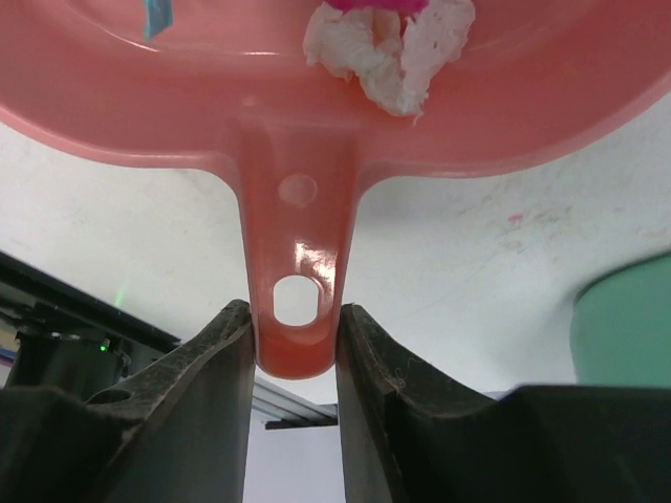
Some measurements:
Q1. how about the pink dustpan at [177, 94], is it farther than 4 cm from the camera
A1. yes

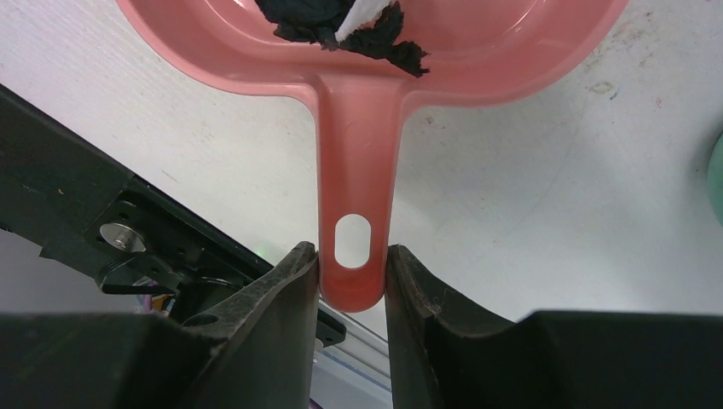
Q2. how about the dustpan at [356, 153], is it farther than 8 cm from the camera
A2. yes

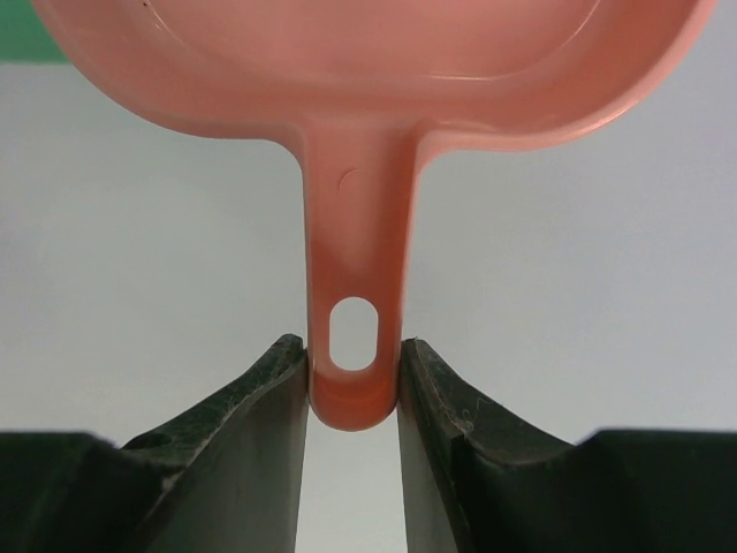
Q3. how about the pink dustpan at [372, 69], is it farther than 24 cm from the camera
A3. no

